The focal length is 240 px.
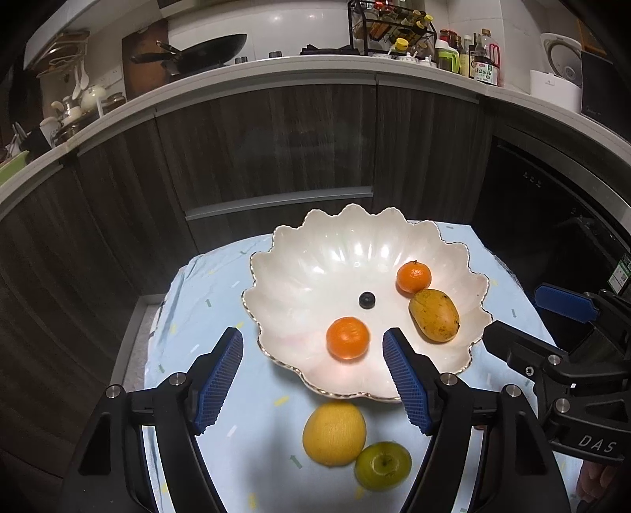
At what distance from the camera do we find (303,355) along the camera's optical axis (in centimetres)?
24.0

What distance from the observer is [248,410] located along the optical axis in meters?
0.211

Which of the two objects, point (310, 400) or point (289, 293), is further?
point (289, 293)

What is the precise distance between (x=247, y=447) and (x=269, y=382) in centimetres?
7.5

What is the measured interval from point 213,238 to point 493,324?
768 millimetres

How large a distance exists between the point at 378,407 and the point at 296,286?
181 mm

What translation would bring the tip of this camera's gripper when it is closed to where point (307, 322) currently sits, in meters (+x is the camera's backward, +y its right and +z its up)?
(-0.157, -0.007, -0.029)

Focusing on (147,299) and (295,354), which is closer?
(295,354)

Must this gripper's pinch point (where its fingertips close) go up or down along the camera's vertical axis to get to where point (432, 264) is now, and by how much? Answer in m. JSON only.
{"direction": "up", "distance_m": 0.040}

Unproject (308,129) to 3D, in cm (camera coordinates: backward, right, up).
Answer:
(-54.9, -1.3, 35.6)

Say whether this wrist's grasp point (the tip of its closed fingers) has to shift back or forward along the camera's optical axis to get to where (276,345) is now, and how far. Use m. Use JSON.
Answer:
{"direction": "forward", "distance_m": 0.090}

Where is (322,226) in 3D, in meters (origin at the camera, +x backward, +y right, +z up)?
(-0.351, 0.014, 0.062)

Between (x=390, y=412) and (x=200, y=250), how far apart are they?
74.5 cm

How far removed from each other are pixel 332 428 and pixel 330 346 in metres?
0.090

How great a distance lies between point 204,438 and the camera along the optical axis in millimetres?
183

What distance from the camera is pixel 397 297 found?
1.004 ft

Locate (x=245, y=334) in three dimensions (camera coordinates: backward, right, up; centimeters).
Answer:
(-28.0, -8.3, -8.0)

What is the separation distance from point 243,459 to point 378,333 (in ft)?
0.661

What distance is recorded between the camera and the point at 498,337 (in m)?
0.095

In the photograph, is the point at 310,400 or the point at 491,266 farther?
the point at 491,266

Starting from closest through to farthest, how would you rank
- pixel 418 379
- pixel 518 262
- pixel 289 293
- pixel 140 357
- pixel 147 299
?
1. pixel 418 379
2. pixel 289 293
3. pixel 518 262
4. pixel 140 357
5. pixel 147 299

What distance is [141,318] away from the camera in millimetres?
866

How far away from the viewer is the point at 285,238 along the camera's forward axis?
0.326 m

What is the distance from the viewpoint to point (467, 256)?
27.2cm

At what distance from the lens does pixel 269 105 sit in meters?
0.494

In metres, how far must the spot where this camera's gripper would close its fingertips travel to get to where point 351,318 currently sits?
0.125

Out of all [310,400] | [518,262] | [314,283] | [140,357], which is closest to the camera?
[310,400]
